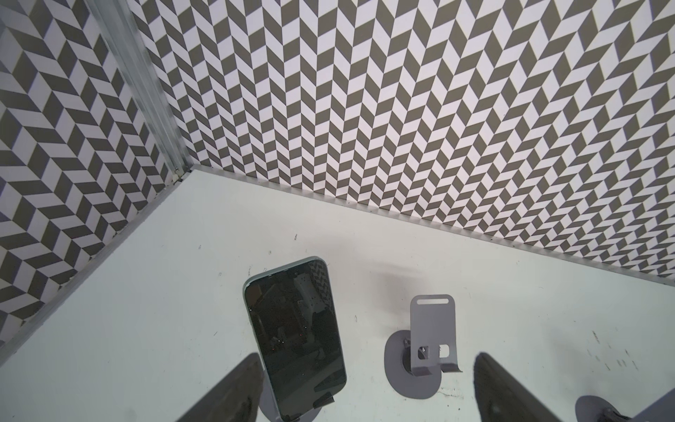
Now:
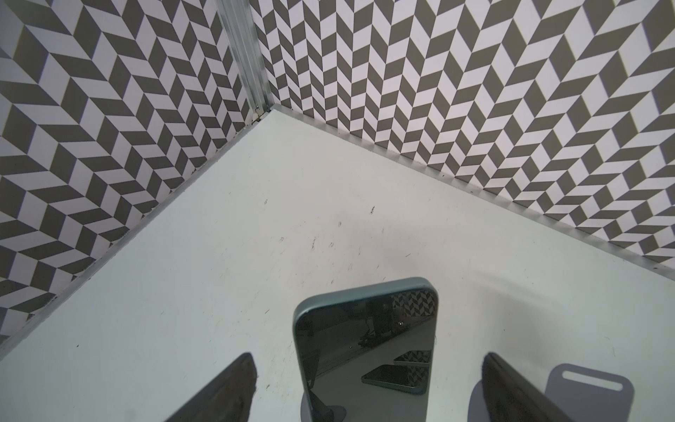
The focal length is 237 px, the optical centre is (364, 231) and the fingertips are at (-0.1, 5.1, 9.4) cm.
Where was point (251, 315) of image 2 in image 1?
[201, 341]
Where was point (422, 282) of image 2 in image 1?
[316, 258]
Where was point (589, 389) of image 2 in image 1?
[432, 307]
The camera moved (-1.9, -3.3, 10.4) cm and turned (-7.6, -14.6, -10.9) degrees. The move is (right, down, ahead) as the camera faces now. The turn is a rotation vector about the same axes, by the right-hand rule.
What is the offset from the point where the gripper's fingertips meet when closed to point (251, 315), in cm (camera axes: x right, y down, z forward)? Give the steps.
In image 1: (201, 341)
Lens distortion: small, but non-square pixels can throw off triangulation
Estimated depth: about 25.9 cm
Right of the camera: about -12.5 cm
Down from the camera: about 8.7 cm
Offset = (right, down, depth) - fingertips = (-12.5, 8.7, 25.9) - (-0.1, 5.1, 9.4) = (-12.4, 3.6, 16.5) cm
Between the fingers? no
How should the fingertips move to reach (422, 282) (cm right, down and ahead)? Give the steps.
In image 1: (316, 258)
Lens distortion: small
Corrected for the turn = (316, 258) rotated by (7.6, 14.6, 10.9) degrees = (376, 223)
Disparity in y = 223 - 282 = -59 px
Pixels from centre = 223 - 231 = -8 px
Depth = (focal length * move down - pixels from centre * move ahead) / disparity = (237 * (-3.3) - (-8) * 10.4) / (-59) = (-782.1 - (-83.2)) / (-59) = -698.9 / (-59) = 11.8 cm
Right of the camera = (x - centre x) * depth / focal length = (422 - 364) * 11.8 / 237 = 2.9 cm
Down from the camera = (y - centre y) * depth / focal length = (282 - 231) * 11.8 / 237 = 2.5 cm
Offset = (right, down, depth) - fingertips = (2.9, 2.5, 11.8) - (-0.1, 5.1, 9.4) = (3.0, -2.6, 2.4) cm
Between the fingers? no
